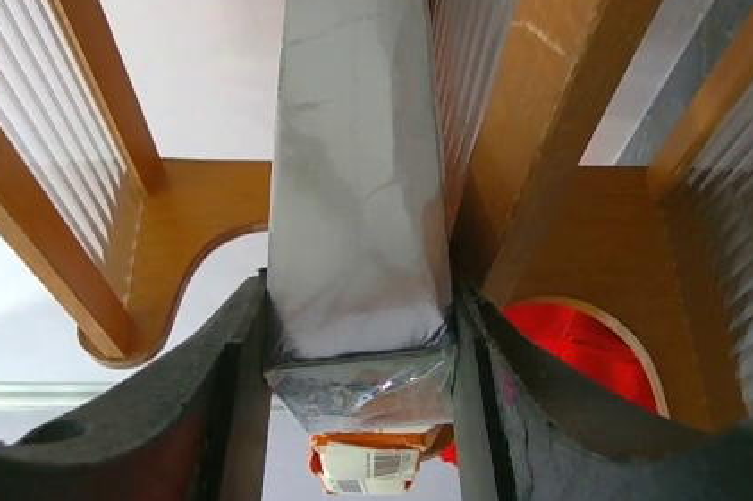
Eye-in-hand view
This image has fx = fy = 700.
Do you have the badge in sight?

No.

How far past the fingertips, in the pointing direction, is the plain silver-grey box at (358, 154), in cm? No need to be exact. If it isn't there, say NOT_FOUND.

2

